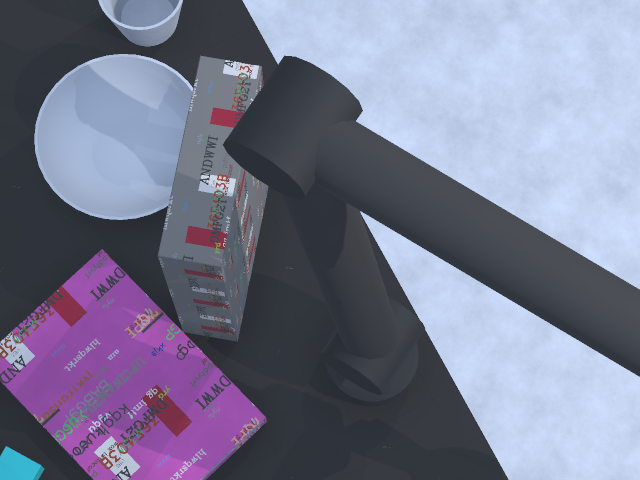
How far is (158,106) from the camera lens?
2.12 metres

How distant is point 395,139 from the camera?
3101mm

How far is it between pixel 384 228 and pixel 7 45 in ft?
3.34

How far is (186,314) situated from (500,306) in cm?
111.2

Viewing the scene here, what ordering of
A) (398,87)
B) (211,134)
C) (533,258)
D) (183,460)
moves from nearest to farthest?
(533,258) < (211,134) < (183,460) < (398,87)

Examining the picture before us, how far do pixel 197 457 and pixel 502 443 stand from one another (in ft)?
3.41

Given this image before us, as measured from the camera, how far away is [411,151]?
3.10 meters

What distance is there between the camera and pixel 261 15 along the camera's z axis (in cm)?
315.6

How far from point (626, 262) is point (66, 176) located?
119.4 cm

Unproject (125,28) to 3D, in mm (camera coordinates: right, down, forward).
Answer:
(-197, -214, 2079)

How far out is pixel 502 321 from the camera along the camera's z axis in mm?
3024

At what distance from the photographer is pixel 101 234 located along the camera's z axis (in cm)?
210.3

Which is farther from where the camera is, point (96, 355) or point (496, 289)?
point (96, 355)

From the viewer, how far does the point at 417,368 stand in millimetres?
2062

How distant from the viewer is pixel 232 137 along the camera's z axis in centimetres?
145.7

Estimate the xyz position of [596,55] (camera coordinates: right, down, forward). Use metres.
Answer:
(0.423, -0.282, 3.133)

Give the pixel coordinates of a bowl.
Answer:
[114,135]

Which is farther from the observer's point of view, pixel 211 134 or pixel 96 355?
pixel 96 355
